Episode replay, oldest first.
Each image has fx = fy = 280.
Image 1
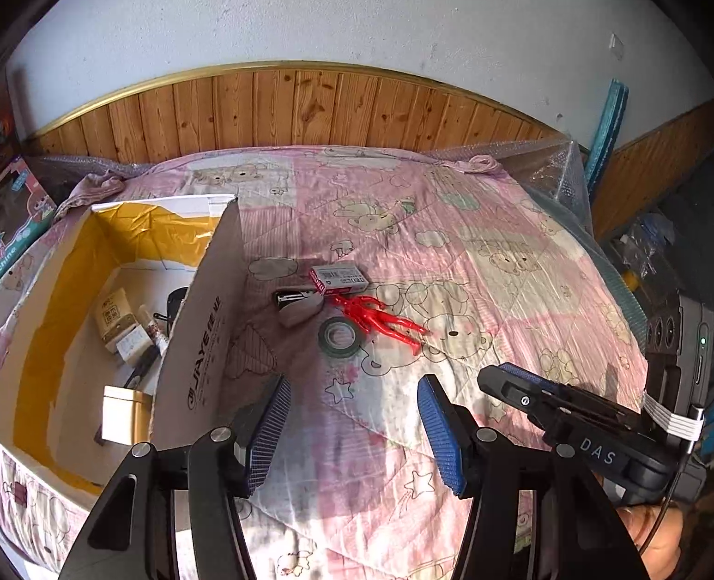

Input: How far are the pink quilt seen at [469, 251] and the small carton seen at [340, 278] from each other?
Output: 256 millimeters
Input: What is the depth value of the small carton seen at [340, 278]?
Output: 340 millimeters
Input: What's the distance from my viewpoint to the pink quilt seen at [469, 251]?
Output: 466 millimeters
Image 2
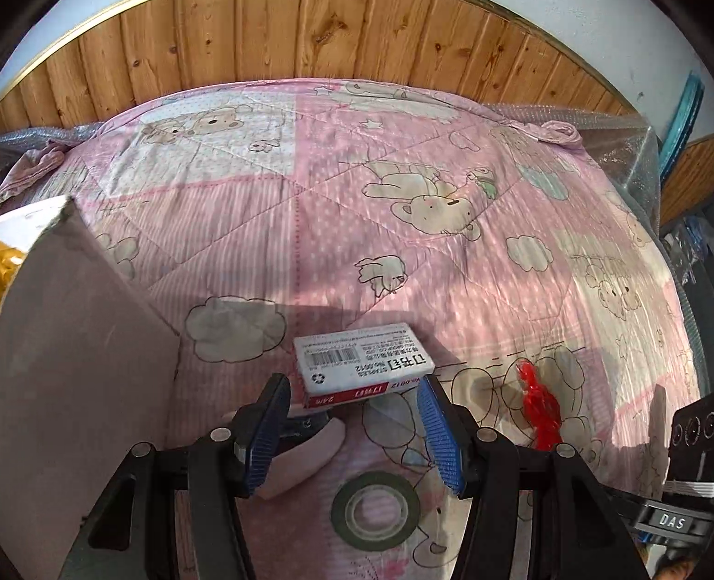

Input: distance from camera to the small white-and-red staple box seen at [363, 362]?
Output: 142 millimeters
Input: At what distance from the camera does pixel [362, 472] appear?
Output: 129 millimeters
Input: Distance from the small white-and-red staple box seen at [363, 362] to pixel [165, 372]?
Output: 112 millimeters
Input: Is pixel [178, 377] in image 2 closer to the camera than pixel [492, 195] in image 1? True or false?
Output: true
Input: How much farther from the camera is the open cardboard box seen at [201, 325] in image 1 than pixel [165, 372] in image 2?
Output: 73 millimeters
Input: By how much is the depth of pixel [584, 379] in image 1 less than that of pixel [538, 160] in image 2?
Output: 54 millimeters
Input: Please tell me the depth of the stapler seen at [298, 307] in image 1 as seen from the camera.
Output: 312 millimeters
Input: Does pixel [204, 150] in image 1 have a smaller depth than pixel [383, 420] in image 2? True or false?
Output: false
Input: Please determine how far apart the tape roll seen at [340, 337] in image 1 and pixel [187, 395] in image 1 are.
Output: 180 millimeters
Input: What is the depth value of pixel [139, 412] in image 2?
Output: 96 millimeters
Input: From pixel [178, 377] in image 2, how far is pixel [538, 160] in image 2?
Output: 556 millimeters
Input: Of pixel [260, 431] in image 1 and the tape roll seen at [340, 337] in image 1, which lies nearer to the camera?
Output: pixel [260, 431] in image 1
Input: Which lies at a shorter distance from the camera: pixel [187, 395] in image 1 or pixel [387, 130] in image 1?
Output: pixel [187, 395] in image 1
